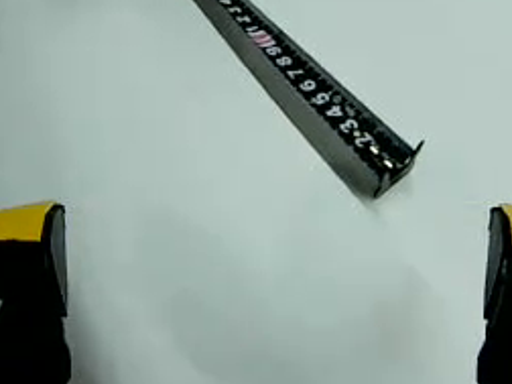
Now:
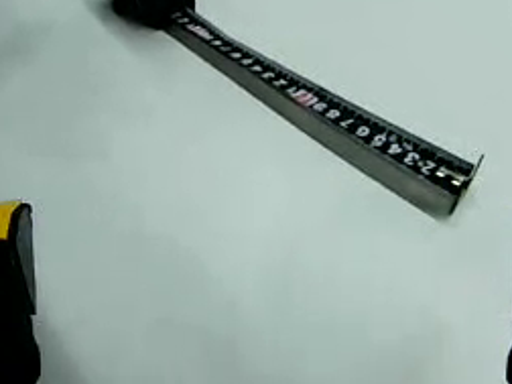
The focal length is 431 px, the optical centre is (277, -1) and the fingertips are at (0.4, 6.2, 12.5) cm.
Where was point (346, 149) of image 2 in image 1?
[288, 102]
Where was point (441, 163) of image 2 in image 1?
[379, 138]
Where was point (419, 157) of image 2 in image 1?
[357, 126]
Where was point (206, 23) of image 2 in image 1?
out of view
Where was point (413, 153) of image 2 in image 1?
[352, 120]
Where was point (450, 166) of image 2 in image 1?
[386, 144]
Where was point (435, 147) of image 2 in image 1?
[377, 119]
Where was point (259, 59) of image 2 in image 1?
out of view
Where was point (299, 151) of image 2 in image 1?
[246, 97]
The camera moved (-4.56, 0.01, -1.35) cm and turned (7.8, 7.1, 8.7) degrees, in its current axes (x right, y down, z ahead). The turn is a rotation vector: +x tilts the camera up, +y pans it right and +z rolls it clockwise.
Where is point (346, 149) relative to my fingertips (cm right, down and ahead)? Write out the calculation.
Match in image 1: (288, 102)
Lens distortion: small
Corrected for the turn = (288, 102) rotated by (-7.8, -7.1, -8.7) degrees = (255, 168)
Parallax in x = 255 − 346 = -91 px
Pixels from centre = 255 − 277 = -22 px
Depth = (focal length × move right − pixels from centre × move ahead) ÷ parallax = (431 × (-4.56) − (-22) × (-1.35)) ÷ (-91) = (-1965.36 − 29.7) ÷ (-91) = -1995.06 ÷ (-91) = 21.9 cm
Right of the camera ≈ 3.7 cm
Down from the camera ≈ 8.1 cm
From the fingertips = (right, down, depth) − fingertips = (3.7, 8.1, 21.9) − (0.4, 6.2, 12.5) = (3.3, 1.9, 9.4) cm
Is that point where the fingertips would close? no
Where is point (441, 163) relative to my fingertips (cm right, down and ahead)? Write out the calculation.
Match in image 1: (379, 138)
Lens distortion: too large to triangulate
Estimated depth ≈ 18.7 cm
Right of the camera ≈ 7.9 cm
Down from the camera ≈ 7.9 cm
From the fingertips = (right, down, depth) − fingertips = (7.9, 7.9, 18.7) − (0.4, 6.2, 12.5) = (7.5, 1.7, 6.2) cm
Is that point where the fingertips would close? no
